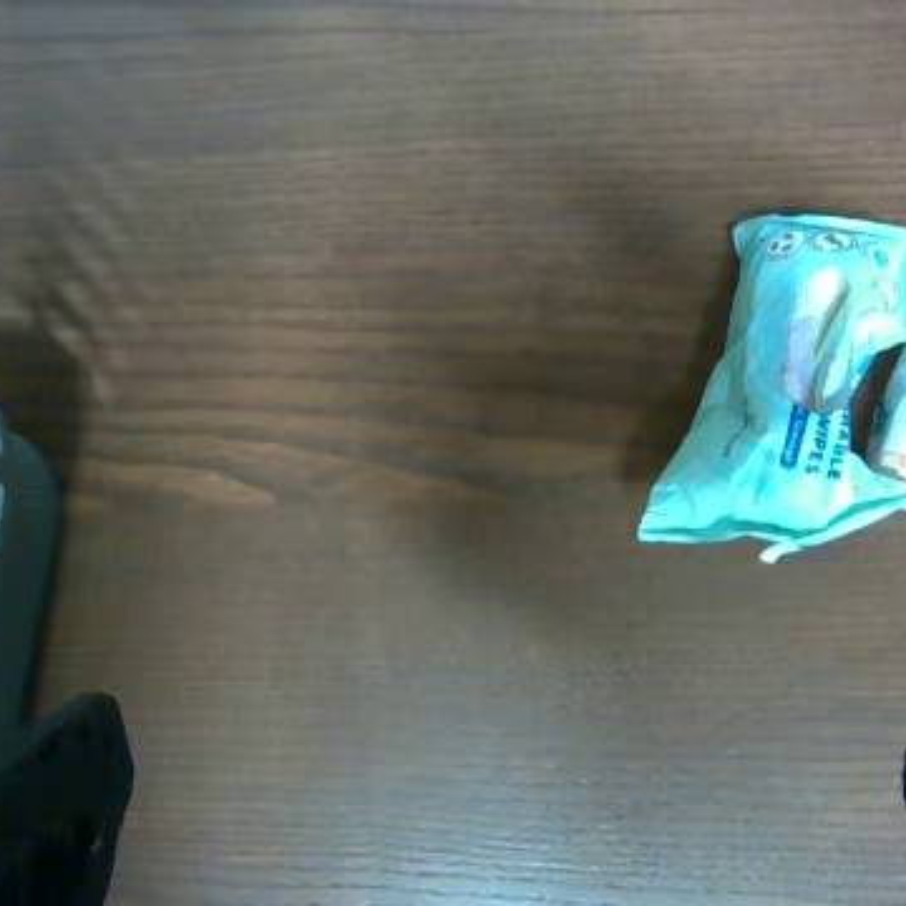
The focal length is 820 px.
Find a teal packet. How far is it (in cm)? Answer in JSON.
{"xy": [766, 479], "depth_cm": 22.6}
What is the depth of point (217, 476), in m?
0.29
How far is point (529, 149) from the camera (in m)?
0.31
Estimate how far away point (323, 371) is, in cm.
29.2
